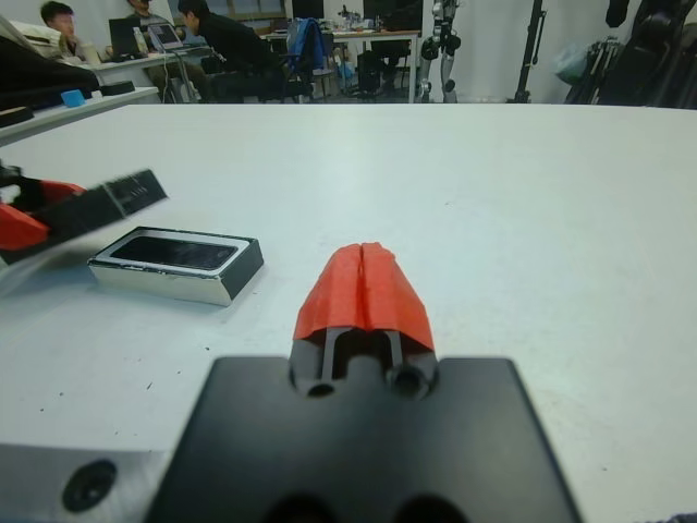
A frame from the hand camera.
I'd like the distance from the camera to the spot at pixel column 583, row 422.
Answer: about 13.6 cm
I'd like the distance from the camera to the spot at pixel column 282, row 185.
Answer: about 36.9 cm
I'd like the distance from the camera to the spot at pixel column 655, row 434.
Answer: about 12.9 cm
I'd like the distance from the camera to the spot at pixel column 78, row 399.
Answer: about 15.6 cm
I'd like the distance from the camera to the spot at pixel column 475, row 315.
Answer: about 18.9 cm
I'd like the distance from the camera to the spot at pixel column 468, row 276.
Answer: about 21.9 cm
